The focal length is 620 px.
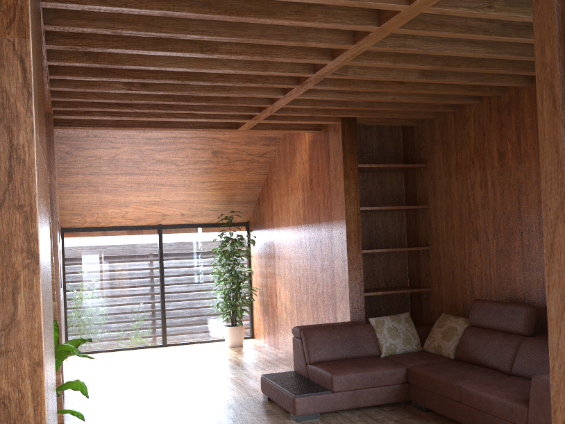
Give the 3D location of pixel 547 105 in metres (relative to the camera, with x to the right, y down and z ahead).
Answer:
(0.86, -0.34, 2.04)

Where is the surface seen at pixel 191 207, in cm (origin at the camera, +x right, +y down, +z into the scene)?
(-113, -6, 764)

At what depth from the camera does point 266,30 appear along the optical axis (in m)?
3.18

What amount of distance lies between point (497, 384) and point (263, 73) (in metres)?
2.41

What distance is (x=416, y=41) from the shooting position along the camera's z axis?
3478mm

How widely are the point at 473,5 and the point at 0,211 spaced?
7.80 feet

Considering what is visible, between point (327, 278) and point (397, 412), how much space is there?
1661 mm

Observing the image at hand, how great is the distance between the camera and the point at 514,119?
4592 millimetres

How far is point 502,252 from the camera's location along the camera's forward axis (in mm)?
4736

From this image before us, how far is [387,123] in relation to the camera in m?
5.61

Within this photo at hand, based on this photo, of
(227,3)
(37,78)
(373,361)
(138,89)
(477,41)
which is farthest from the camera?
(373,361)

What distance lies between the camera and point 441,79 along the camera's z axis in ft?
13.7

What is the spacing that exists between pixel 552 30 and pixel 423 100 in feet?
9.12

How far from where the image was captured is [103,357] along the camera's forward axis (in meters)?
7.18

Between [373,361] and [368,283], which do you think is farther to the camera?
[368,283]

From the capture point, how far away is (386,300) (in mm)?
5941

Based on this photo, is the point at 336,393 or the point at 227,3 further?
the point at 336,393

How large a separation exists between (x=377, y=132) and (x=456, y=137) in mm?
942

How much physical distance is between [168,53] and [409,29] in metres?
1.26

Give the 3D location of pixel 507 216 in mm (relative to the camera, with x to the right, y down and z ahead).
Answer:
(1696, 38, 4675)

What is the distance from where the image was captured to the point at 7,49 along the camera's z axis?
4.67 feet

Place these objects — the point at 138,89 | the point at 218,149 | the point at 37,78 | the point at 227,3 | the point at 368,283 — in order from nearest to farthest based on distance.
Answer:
the point at 37,78 → the point at 227,3 → the point at 138,89 → the point at 368,283 → the point at 218,149

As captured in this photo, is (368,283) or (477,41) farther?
(368,283)
